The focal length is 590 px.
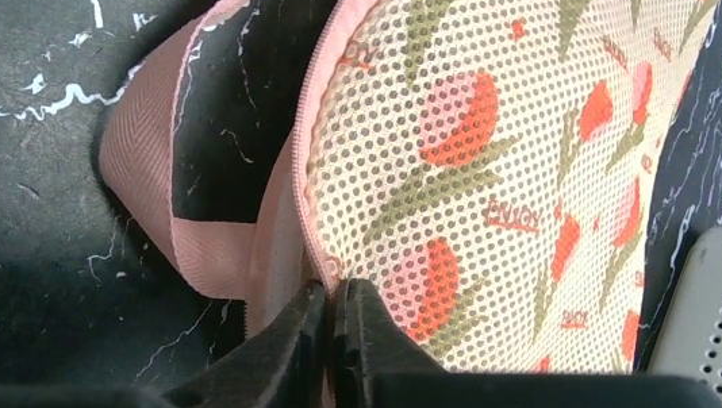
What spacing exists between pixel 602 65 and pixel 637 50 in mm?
32

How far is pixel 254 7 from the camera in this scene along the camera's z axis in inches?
6.46

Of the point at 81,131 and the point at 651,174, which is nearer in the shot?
the point at 81,131

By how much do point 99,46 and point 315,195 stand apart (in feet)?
0.20

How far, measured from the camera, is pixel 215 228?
15.1 centimetres

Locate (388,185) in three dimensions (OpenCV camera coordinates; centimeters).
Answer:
(0.7, -0.4, 14.7)

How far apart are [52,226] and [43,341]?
27mm

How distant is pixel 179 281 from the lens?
0.16 metres

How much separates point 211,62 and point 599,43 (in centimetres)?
12.5

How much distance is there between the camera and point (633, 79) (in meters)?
0.21

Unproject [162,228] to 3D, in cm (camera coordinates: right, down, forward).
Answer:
(-4.6, 0.6, 13.6)

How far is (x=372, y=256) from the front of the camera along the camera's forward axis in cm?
14.5

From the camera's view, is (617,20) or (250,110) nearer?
(250,110)

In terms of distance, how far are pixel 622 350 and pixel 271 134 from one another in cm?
16.7

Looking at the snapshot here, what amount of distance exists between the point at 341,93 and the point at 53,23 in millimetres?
66

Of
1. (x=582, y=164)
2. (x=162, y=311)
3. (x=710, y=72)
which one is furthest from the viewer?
(x=710, y=72)

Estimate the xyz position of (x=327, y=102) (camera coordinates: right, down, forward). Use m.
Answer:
(-0.008, -0.024, 0.142)

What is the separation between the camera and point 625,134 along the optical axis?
0.691ft

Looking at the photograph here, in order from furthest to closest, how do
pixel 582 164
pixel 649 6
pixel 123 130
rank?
1. pixel 649 6
2. pixel 582 164
3. pixel 123 130

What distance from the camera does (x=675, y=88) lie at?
0.25m

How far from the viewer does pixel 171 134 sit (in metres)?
0.13

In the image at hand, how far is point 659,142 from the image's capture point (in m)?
0.24

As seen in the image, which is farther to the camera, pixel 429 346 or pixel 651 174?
pixel 651 174
